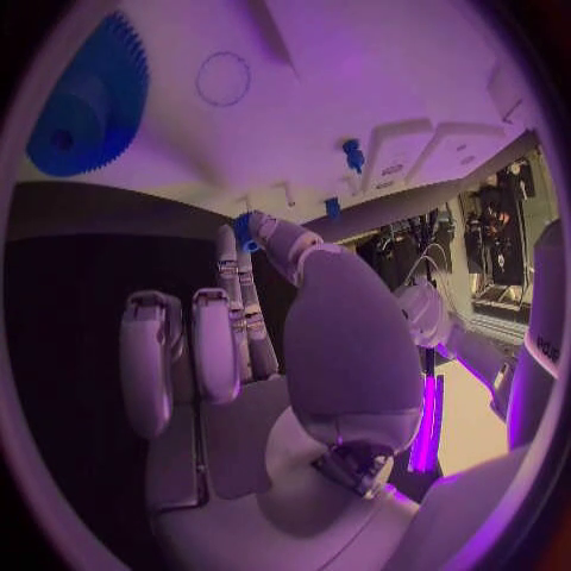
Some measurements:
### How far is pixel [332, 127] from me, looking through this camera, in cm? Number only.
8.4

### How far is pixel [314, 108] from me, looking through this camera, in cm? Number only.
6.9

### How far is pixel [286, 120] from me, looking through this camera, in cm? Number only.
7.5

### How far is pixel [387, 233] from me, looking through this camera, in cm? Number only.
111.3

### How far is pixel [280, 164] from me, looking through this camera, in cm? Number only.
11.5

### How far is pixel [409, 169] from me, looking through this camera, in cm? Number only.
13.1

